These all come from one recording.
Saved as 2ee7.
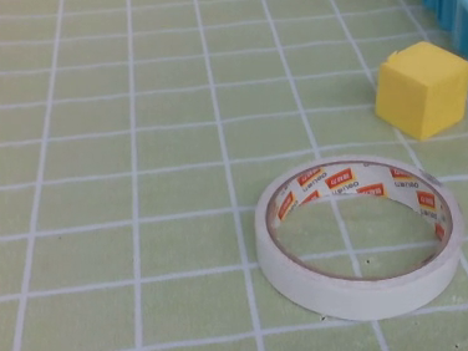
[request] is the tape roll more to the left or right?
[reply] right
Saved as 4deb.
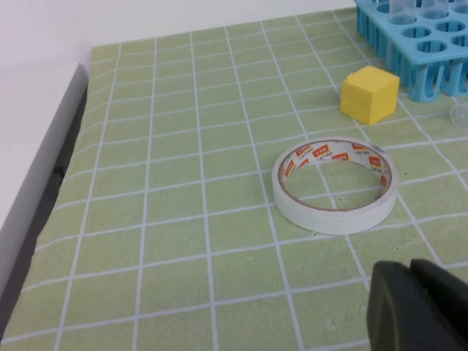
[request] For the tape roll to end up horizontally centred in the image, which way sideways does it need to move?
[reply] left
